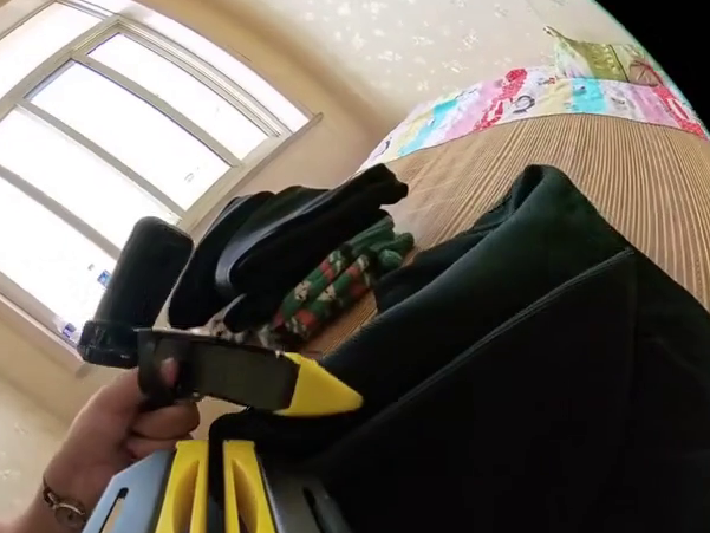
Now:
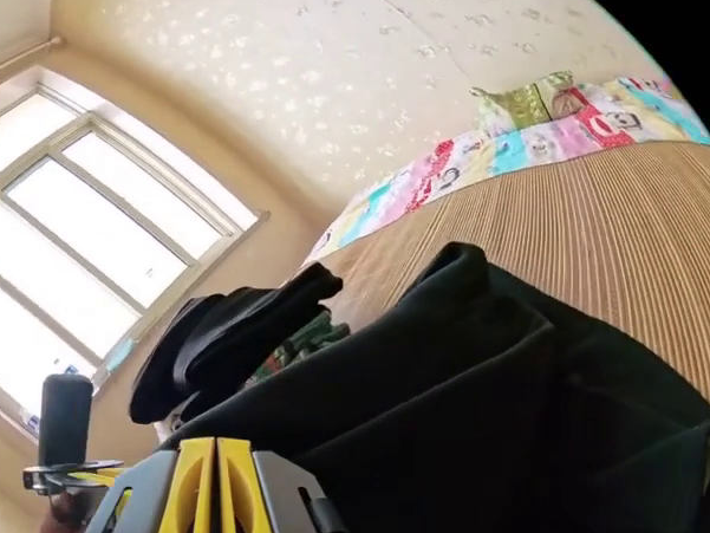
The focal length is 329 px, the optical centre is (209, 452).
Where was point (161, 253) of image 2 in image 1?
[202, 154]
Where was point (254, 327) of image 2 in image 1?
[307, 227]
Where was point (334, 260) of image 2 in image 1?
[395, 167]
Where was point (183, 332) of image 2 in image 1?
[227, 232]
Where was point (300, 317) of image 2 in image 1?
[359, 221]
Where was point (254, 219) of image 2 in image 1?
[305, 120]
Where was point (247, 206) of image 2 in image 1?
[297, 106]
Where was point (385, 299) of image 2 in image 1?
[455, 213]
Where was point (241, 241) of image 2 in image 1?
[291, 142]
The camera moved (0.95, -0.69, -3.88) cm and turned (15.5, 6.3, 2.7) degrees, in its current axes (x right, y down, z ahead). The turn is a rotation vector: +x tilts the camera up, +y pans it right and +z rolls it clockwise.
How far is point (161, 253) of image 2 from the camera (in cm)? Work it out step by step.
Same point in image 1: (202, 154)
Lens distortion: too large to triangulate
Estimated depth: about 212.1 cm
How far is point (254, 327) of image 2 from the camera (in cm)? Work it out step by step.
Same point in image 1: (307, 227)
Lens distortion: too large to triangulate
Estimated depth: about 66.2 cm
